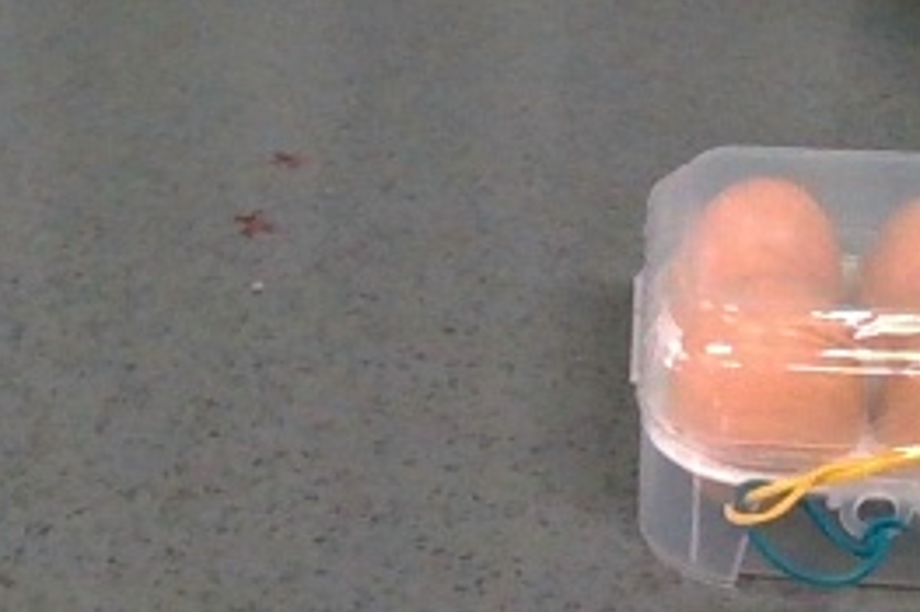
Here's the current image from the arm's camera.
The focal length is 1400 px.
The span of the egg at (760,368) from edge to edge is 0.040 meters.
